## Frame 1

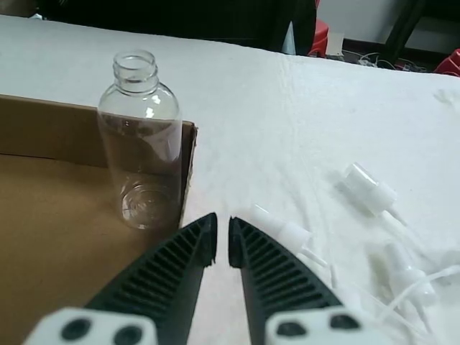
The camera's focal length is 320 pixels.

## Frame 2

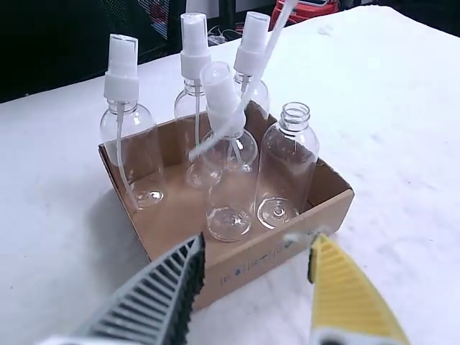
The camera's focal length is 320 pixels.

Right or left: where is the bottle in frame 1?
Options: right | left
left

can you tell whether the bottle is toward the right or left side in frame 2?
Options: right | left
left

